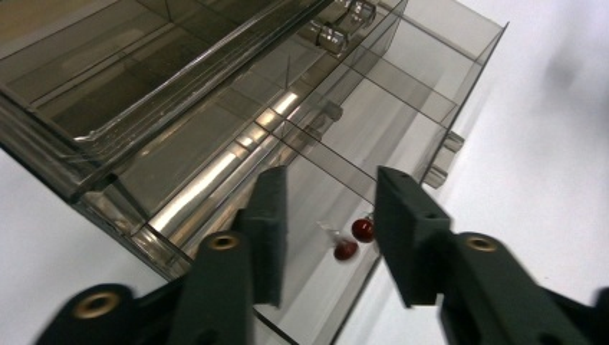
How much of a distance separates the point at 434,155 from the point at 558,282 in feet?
0.397

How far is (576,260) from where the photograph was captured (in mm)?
190

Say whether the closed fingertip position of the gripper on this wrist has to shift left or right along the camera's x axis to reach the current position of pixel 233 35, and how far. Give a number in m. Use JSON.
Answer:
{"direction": "left", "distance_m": 0.031}

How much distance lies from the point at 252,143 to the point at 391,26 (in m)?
0.130

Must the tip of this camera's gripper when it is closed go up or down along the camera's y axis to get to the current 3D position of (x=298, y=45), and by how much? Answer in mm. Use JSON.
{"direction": "up", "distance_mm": 54}

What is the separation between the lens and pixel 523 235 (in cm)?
19.4

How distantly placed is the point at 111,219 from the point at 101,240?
10.3cm

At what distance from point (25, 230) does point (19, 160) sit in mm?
124

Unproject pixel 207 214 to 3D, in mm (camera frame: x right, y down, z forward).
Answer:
(-54, 23, 172)

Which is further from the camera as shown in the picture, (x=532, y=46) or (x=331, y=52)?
(x=532, y=46)

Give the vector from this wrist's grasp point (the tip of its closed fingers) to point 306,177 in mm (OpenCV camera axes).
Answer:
(-8, -4, 80)

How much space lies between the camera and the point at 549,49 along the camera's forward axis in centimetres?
29.0

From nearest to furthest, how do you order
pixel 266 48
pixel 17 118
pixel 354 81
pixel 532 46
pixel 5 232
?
pixel 17 118, pixel 266 48, pixel 5 232, pixel 354 81, pixel 532 46

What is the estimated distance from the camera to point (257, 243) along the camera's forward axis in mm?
73

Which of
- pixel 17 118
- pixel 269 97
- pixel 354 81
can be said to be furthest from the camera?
pixel 354 81

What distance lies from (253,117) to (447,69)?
21.0cm

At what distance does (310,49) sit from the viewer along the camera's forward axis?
12.6cm

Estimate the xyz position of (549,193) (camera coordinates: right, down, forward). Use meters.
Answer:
(0.167, 0.014, 0.212)

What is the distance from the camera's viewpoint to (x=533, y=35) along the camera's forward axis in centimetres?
29.8

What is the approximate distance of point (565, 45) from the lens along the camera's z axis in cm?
29.6

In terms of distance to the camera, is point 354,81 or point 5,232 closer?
point 5,232

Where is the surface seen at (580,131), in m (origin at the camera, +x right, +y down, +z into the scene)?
(0.218, -0.032, 0.244)

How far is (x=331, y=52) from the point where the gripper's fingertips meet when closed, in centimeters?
5.9

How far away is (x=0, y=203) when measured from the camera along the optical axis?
0.161 metres

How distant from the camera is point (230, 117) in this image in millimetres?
101

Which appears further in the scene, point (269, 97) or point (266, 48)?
point (269, 97)

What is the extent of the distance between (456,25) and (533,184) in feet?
0.396
